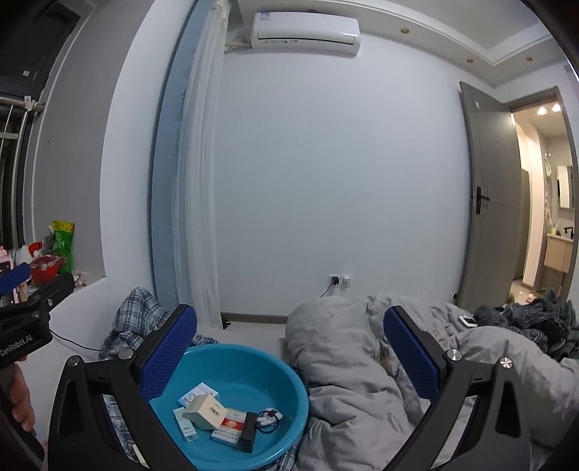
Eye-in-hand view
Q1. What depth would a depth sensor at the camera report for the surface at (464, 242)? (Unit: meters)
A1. Looks like 1.48 meters.

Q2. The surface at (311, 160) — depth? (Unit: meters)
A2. Roughly 1.40 meters from the viewpoint.

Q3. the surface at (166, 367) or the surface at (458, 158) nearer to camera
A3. The nearer one is the surface at (166, 367).

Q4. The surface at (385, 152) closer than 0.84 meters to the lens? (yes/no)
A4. No

